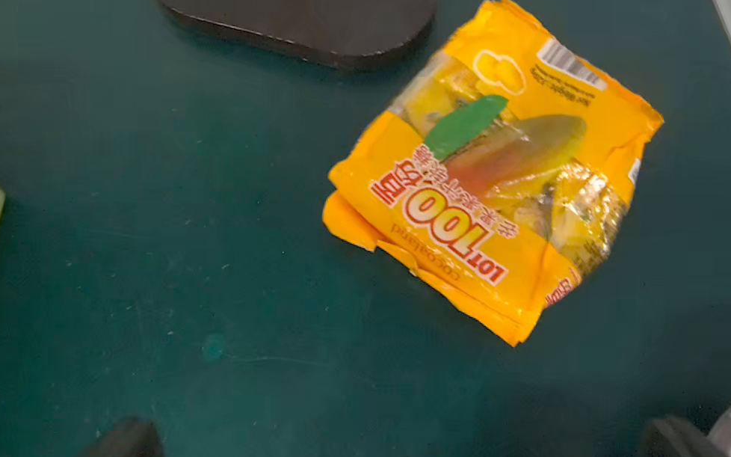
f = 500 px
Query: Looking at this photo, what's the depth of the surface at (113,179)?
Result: 13.0 inches
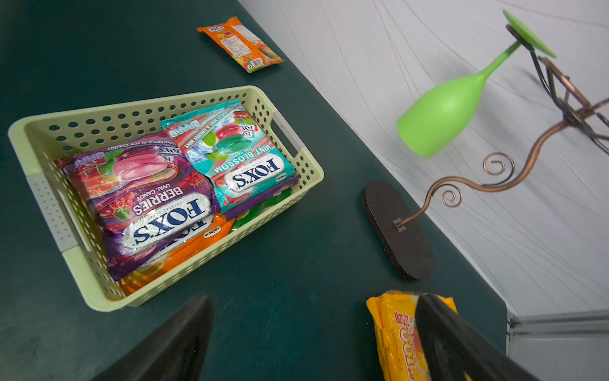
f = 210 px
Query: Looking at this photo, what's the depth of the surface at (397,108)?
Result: 20.9 inches
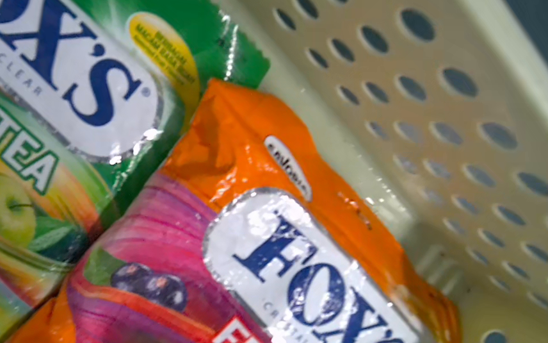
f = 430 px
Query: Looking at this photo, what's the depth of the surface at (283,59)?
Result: 5.8 inches
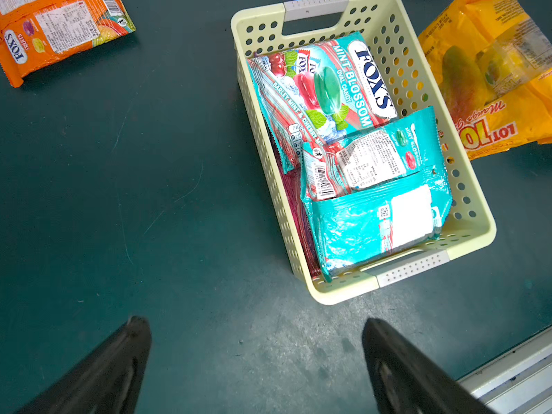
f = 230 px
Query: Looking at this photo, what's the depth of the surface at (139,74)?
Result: 11.4 inches
